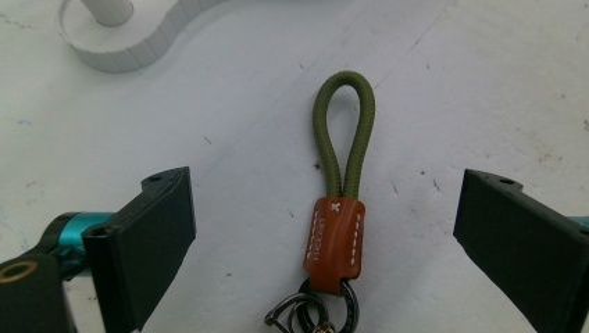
Quick question, how long is the orange leather tag?

Around 3.9cm long.

Tell me the distance between the camera and the orange leather tag.

It's roughly 11.9cm from the lens.

Any idea how wide the orange leather tag is?

2.2cm, roughly.

